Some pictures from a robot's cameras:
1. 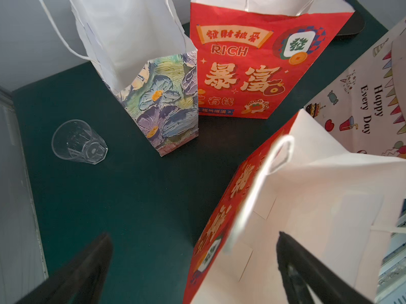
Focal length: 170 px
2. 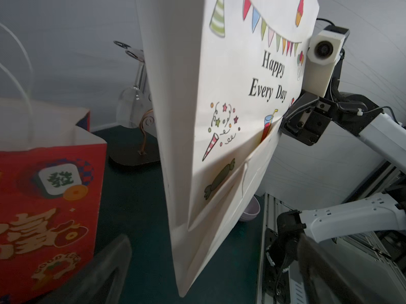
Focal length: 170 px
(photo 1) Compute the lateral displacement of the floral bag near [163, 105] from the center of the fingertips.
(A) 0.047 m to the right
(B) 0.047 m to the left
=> B
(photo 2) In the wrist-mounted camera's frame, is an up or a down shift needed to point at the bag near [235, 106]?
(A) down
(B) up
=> B
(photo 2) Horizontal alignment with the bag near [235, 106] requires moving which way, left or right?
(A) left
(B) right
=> B
